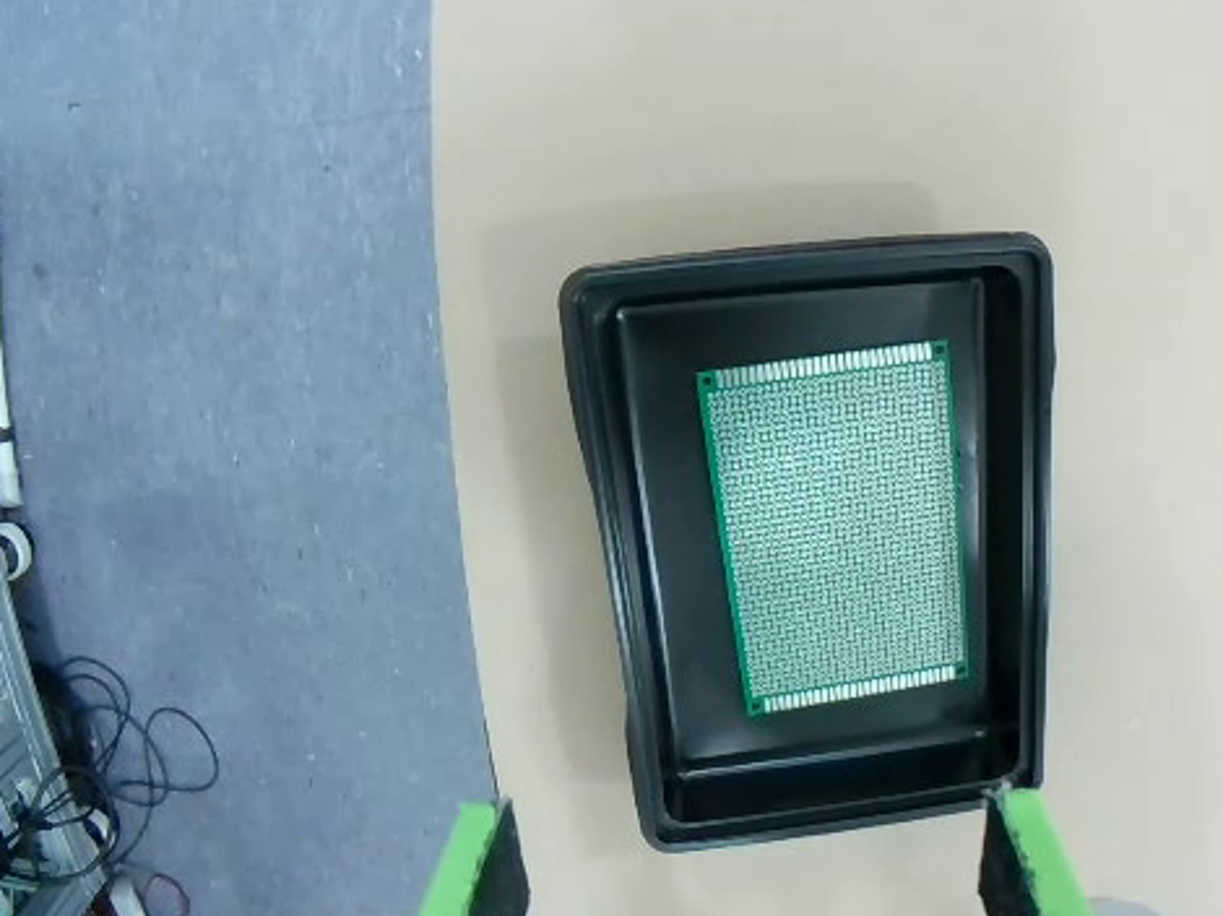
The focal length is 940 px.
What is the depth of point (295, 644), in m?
1.203
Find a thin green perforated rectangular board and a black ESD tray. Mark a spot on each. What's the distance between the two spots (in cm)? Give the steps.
Thin green perforated rectangular board: at (831, 446), depth: about 29.1 cm
Black ESD tray: at (719, 776), depth: about 31.9 cm
Offset across the image: about 11.8 cm
Depth offset = 31.9 - 29.1 = 2.8 cm
Total distance = sqrt(offset across the image^2 + depth offset^2) = sqrt(11.8^2 + 2.8^2) = 12.1 cm
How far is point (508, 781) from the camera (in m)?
0.321
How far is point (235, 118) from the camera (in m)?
0.978
